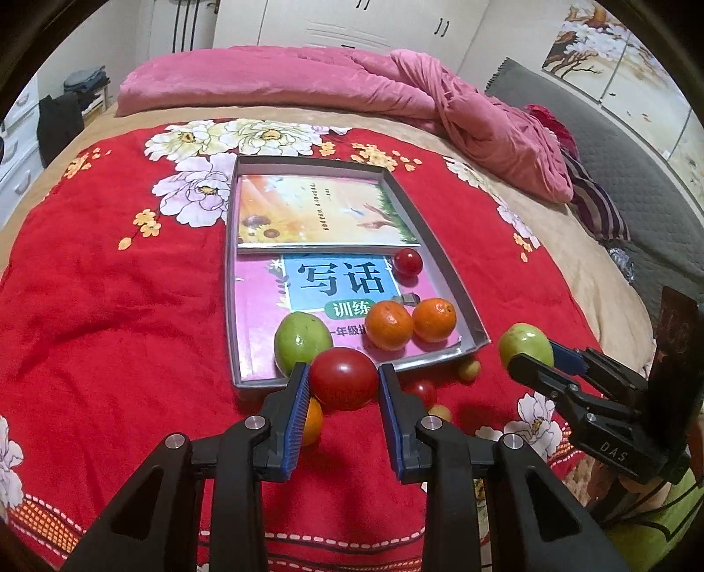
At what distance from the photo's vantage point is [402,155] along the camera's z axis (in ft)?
1.497

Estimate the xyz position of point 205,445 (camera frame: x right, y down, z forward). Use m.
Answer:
(-0.045, 0.046, 0.069)

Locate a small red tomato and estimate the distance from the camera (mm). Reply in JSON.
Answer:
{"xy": [407, 262], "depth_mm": 278}

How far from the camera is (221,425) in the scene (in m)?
0.164

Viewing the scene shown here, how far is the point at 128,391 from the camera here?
0.150 m

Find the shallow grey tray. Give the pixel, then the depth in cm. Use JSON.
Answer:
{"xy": [444, 259], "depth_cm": 29.2}

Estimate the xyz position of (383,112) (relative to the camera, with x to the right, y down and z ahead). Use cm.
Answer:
(10.5, -54.3, 64.1)

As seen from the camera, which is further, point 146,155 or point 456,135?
point 456,135

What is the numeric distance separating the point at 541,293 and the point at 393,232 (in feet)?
0.896

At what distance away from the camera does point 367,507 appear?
0.159 meters

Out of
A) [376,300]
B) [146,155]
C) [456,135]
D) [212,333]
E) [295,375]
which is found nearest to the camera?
[295,375]

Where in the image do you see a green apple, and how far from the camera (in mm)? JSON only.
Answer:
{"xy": [302, 340], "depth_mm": 179}

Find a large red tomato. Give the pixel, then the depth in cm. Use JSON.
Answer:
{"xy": [344, 387], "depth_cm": 10.7}

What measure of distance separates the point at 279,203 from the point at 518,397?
349 millimetres

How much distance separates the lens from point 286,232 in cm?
26.9

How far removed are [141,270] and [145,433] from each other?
0.490ft

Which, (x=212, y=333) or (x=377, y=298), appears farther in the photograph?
(x=377, y=298)

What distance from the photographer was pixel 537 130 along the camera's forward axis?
2.663ft

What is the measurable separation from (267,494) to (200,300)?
16.6 centimetres

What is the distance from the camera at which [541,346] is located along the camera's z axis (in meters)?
0.151

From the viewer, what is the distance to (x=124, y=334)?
177 mm
